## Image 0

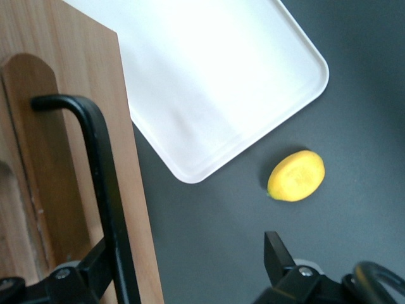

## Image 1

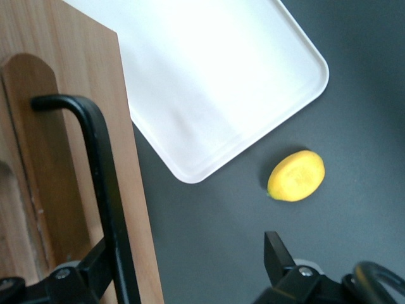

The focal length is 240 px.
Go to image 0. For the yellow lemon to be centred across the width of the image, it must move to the left.
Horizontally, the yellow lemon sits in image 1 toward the right.
